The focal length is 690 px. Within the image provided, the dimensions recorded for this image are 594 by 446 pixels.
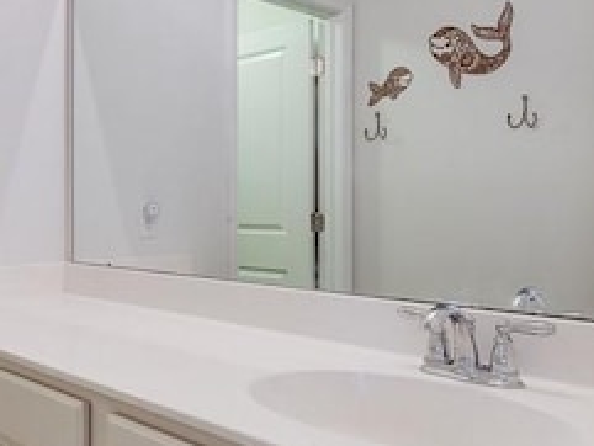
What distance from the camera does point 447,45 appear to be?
1.45m

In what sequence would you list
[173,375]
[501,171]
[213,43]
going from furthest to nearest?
[213,43]
[501,171]
[173,375]

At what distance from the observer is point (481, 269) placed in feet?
4.56

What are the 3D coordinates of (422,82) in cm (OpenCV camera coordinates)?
(23, -28, 148)

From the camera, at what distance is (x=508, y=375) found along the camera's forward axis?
47.5 inches

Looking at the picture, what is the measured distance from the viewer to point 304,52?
1.62m

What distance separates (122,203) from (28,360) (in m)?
0.83

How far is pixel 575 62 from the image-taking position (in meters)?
1.32

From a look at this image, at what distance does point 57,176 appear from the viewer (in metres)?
1.95

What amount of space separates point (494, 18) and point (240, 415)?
2.94 ft

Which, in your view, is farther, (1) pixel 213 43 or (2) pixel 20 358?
(1) pixel 213 43

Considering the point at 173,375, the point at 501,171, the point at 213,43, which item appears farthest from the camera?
the point at 213,43

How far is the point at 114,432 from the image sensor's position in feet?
3.36

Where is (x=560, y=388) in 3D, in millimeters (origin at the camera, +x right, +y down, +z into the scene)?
(391, 263, 1221)

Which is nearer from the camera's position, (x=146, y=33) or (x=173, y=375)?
(x=173, y=375)

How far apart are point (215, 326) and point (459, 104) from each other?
69 centimetres

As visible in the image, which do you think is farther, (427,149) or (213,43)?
(213,43)

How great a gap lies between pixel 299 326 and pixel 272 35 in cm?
68

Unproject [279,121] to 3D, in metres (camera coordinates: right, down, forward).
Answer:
(-0.06, -0.24, 1.66)

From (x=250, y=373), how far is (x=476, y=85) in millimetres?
697

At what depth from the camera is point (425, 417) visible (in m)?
1.19

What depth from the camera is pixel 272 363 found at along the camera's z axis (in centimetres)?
127

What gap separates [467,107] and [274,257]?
506mm
